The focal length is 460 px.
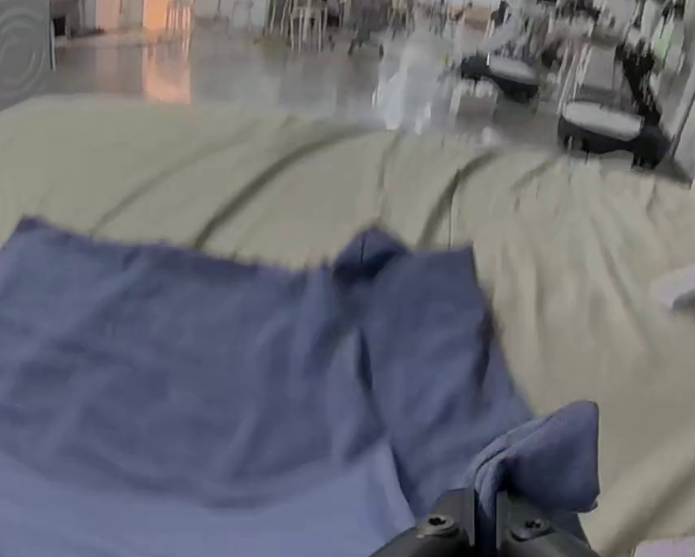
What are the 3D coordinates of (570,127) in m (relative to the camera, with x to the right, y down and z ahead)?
(1.318, -0.955, 2.498)

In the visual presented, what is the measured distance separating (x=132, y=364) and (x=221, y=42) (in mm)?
6104

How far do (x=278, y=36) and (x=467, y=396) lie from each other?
654.6cm

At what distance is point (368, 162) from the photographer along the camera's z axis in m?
0.81

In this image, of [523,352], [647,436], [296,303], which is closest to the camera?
[647,436]

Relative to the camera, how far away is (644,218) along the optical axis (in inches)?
28.41

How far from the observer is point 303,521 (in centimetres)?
28.4

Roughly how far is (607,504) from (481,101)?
10.973 feet

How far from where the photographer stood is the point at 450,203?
0.69 meters

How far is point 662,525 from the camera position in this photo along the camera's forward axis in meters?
0.26

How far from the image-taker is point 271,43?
17.670ft

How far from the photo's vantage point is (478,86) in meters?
3.24

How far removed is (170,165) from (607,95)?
4.76 metres

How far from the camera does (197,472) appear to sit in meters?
0.31

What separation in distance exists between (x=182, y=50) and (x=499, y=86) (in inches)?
148.54

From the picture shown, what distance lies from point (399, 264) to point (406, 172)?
1.148 feet

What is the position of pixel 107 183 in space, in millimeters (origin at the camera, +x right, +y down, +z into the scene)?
(-398, -150, 696)

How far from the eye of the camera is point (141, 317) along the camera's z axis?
1.456ft

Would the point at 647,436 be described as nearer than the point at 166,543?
No

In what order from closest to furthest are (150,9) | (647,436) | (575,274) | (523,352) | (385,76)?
(647,436) < (523,352) < (575,274) < (385,76) < (150,9)

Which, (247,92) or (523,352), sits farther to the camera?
(247,92)

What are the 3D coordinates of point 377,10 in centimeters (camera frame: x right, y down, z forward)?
(16.0, -296.4, 462.6)

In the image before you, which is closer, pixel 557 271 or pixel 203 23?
pixel 557 271
